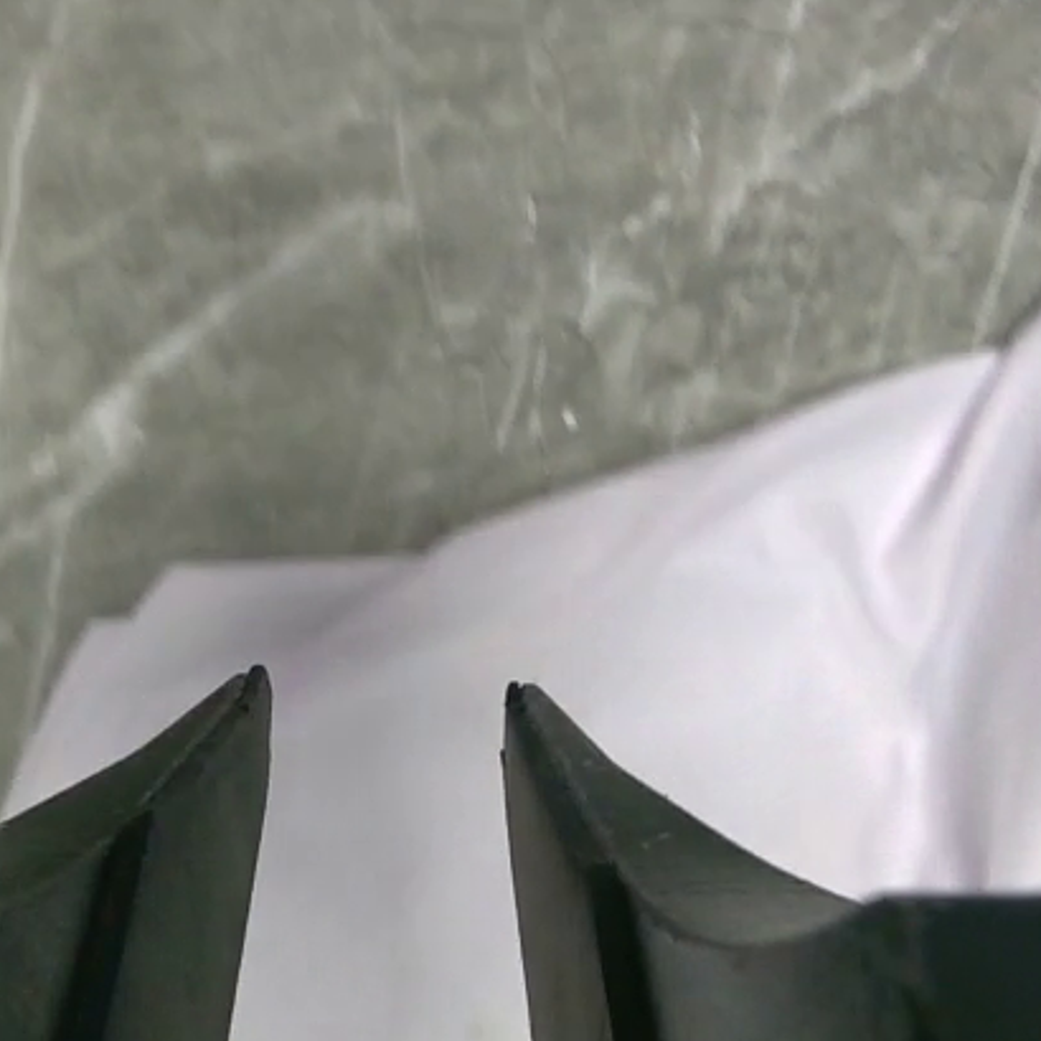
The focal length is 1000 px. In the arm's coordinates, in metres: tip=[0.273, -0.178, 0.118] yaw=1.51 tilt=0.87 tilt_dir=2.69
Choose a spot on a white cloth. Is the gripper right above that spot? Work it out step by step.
White cloth: at (912, 633)
Spot straight below the gripper: (228, 614)
Offset right in the image ≈ 0.231 m
Offset up in the image ≈ -0.015 m
Image right, in the arm's axes = (cos(yaw), sin(yaw)) = (cos(1.51), sin(1.51)) = (0.061, 0.998)
Image up, in the arm's axes = (-sin(yaw), cos(yaw)) = (-0.998, 0.061)
Move = offset right * image right + offset up * image up = 0.231 * (0.061, 0.998) + (-0.015) * (-0.998, 0.061) = (0.029, 0.230) m
Target = tip + move = (0.273, -0.178) + (0.029, 0.230) = (0.302, 0.052) m
Distance to move = sqrt(0.029^2 + 0.230^2) = 0.232 m
Lined up (within 0.02 m)? 0.232 >= 0.02, so no
